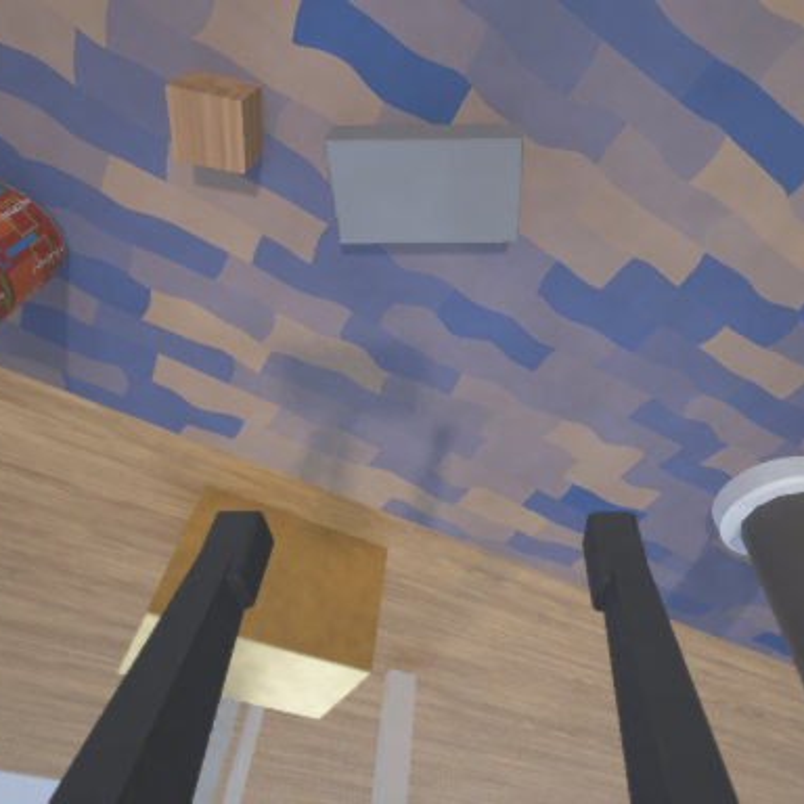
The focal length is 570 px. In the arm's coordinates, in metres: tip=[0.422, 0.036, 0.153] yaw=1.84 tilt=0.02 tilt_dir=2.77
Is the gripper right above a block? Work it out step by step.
Block: pixel (426, 183)
Spot straight below the gripper: (451, 189)
Error right in the image: about -0.011 m
Error up in the image: about 0.002 m
Image right, in the arm's axes = (cos(yaw), sin(yaw)) = (cos(1.84), sin(1.84)) = (-0.266, 0.964)
Image up, in the arm's axes = (-sin(yaw), cos(yaw)) = (-0.964, -0.266)
Move = error right * image right + error up * image up = -0.011 * (-0.266, 0.964) + 0.002 * (-0.964, -0.266) = (0.001, -0.011) m
New position = tip + move = (0.422, 0.036) + (0.001, -0.011) = (0.423, 0.025) m
Distance to move = sqrt(0.001^2 + (-0.011)^2) = 0.011 m
Lined up (within 0.02 m)? 0.011 < 0.02, so yes
